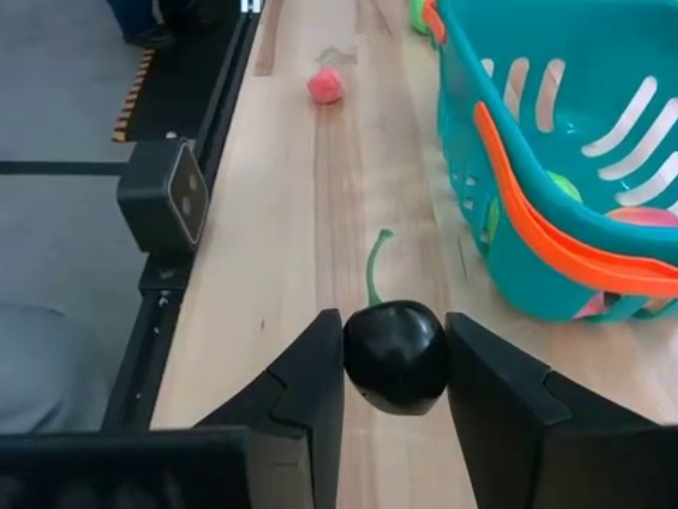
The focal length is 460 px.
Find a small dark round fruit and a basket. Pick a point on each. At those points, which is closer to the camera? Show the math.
Small dark round fruit: pixel (396, 341), depth: about 9.8 cm
Basket: pixel (671, 132), depth: about 27.9 cm
Comparison: 9.8 < 27.9
Closer: small dark round fruit
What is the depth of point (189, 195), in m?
0.241
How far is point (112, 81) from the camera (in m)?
1.888
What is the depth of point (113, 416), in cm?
19.8
